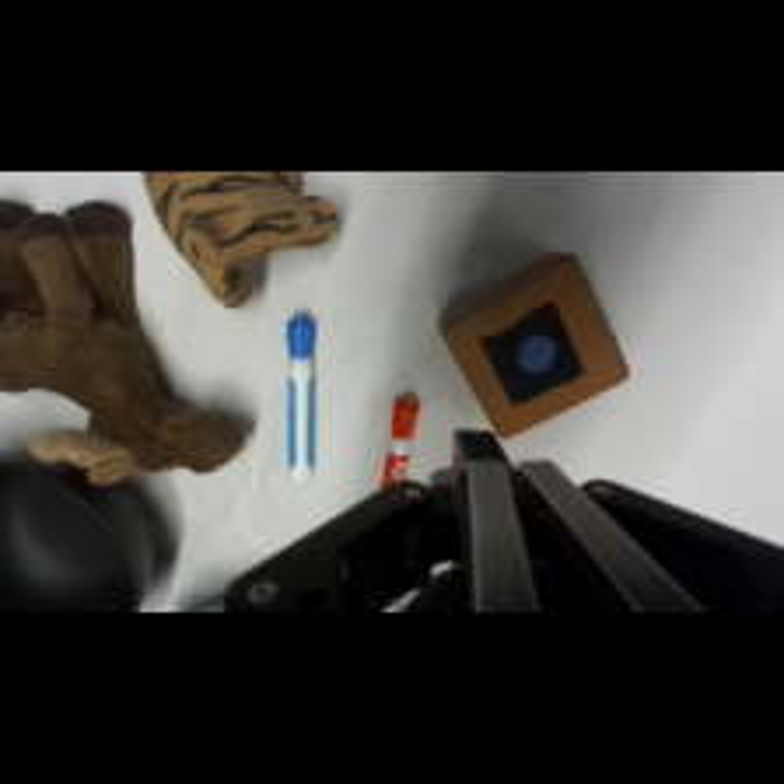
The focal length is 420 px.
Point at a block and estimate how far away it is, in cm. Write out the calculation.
Pixel: (533, 348)
Opposite edges: (468, 377), (599, 311)
Size in the image = √((599 - 468)² + (377 - 311)²) = 147 px
Physical size ≈ 8.4 cm
Distance from the camera = focal length · physical size / size in the image = 420 · 8.4 / 147 = 24.0 cm
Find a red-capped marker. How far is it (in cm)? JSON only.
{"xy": [407, 411], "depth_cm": 29.6}
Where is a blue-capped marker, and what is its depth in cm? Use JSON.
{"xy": [299, 327], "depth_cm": 28.3}
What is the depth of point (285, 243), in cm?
22.9
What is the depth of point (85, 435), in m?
0.270
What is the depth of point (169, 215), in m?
0.213
